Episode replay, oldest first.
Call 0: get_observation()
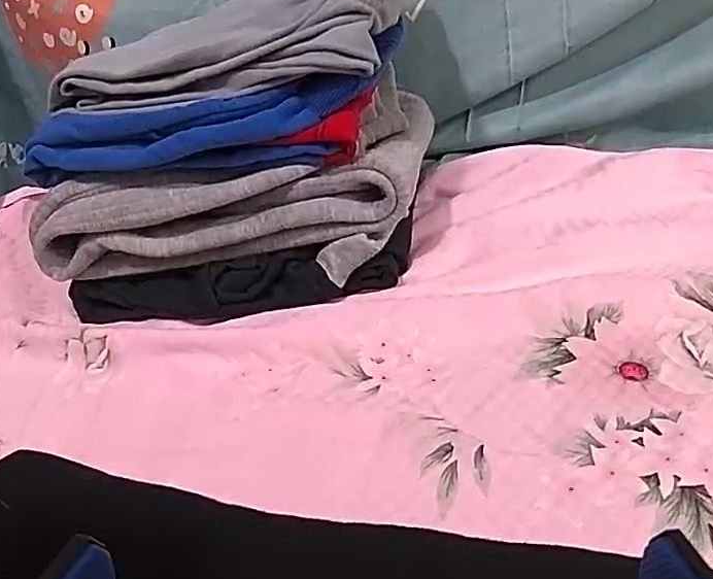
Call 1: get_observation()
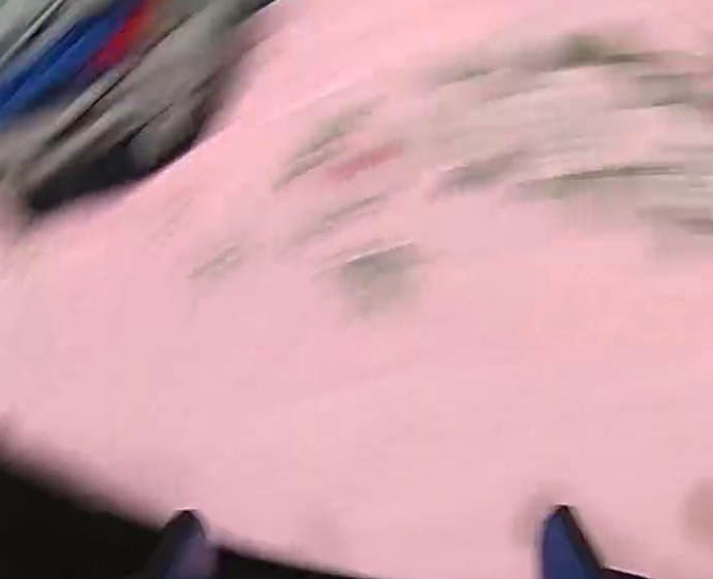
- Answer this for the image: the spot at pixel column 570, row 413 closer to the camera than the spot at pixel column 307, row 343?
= yes
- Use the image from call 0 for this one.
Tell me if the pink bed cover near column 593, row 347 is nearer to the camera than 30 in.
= yes
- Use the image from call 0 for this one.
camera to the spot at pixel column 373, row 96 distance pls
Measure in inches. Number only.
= 15.4
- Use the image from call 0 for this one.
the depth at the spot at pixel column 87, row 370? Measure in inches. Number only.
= 14.5
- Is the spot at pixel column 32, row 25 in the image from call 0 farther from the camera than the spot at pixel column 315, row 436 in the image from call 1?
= yes
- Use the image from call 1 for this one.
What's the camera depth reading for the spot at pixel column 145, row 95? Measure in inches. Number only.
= 17.8
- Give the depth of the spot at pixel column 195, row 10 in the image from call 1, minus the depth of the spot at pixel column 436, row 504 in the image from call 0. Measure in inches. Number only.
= 10.8
